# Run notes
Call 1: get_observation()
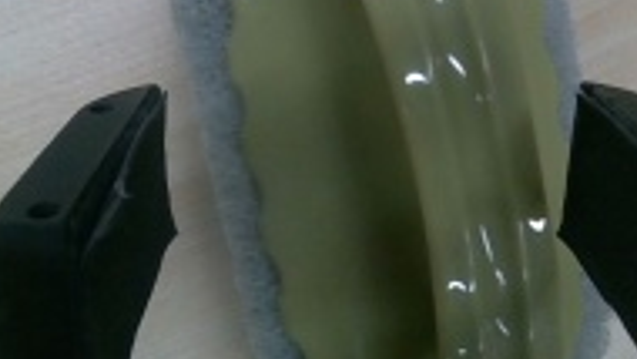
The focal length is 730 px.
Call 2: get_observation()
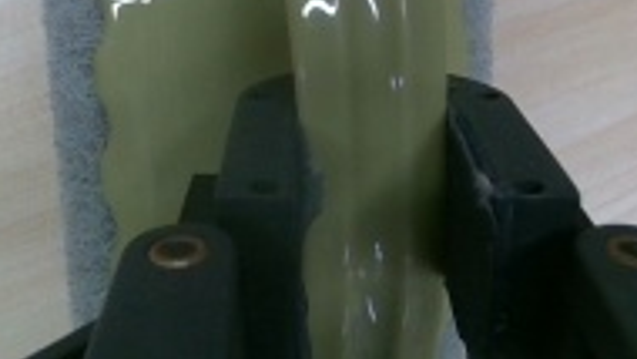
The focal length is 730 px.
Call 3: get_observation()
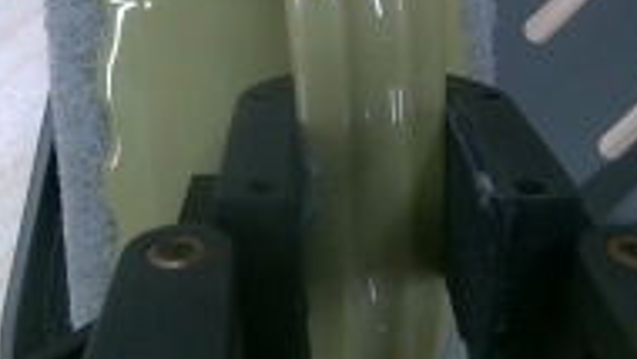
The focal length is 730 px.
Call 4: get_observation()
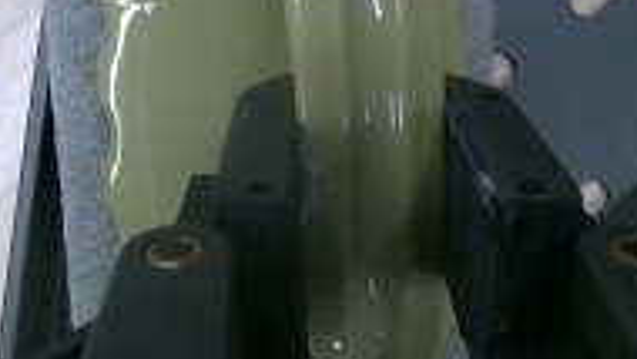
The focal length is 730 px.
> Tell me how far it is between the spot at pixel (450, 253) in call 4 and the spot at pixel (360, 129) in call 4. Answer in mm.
20 mm
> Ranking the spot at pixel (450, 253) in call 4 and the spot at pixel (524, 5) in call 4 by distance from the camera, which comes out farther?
The spot at pixel (524, 5) in call 4
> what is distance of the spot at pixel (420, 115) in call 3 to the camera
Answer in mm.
93 mm
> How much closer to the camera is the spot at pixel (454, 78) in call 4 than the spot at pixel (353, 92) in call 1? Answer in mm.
23 mm
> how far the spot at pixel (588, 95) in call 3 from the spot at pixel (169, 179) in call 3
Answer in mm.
147 mm
